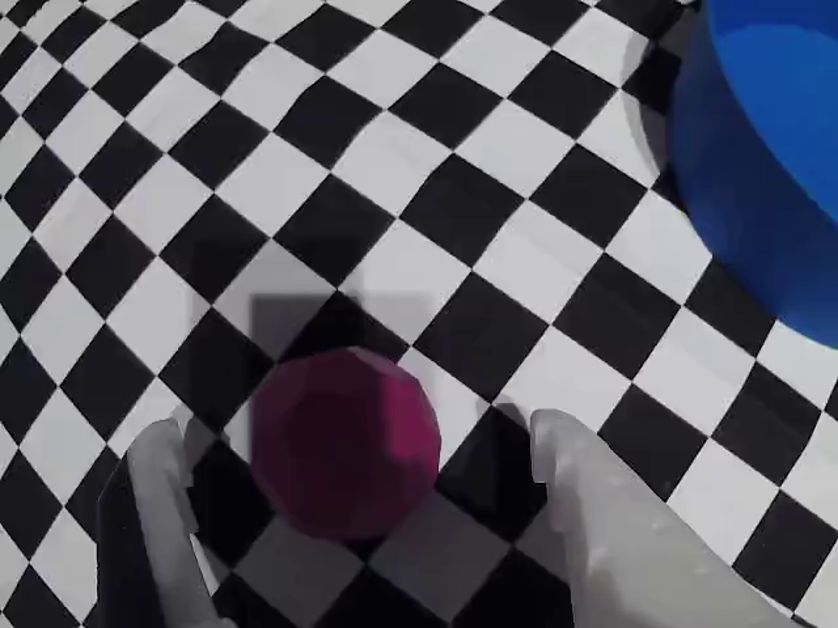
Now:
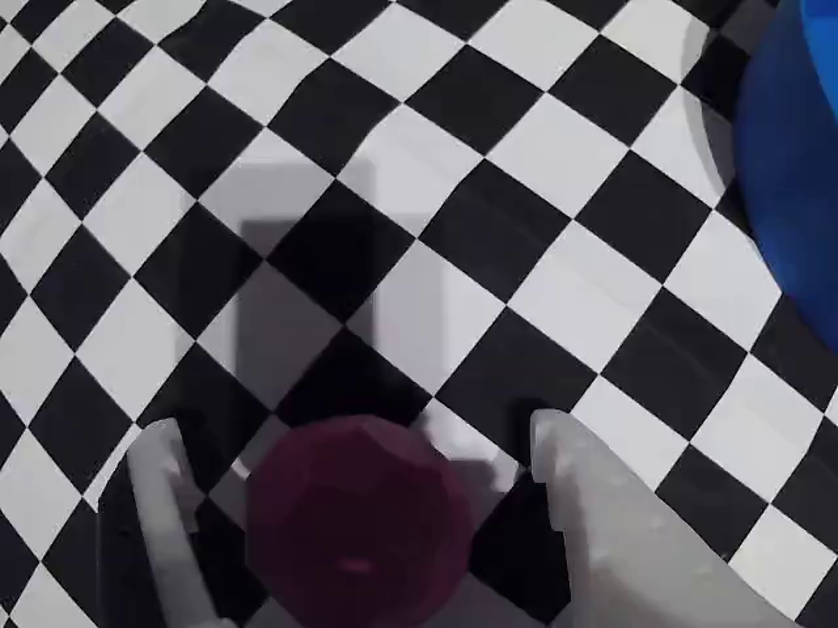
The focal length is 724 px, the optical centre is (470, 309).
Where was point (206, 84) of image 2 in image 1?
[220, 98]
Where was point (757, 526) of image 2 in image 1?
[697, 459]
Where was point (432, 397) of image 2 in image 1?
[410, 345]
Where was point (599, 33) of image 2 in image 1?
[551, 49]
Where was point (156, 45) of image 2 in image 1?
[176, 65]
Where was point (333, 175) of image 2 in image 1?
[328, 169]
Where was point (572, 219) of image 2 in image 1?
[526, 199]
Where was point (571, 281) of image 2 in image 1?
[526, 250]
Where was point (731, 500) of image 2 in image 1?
[671, 434]
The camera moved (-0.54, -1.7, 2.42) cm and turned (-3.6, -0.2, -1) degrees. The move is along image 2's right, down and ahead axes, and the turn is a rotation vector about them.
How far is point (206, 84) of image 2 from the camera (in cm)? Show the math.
Same point in image 1: (220, 98)
Lens distortion: too large to triangulate
Estimated depth ≈ 14.0 cm
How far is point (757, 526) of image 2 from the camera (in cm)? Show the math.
Same point in image 1: (697, 459)
Lens distortion: too large to triangulate
Estimated depth ≈ 11.4 cm
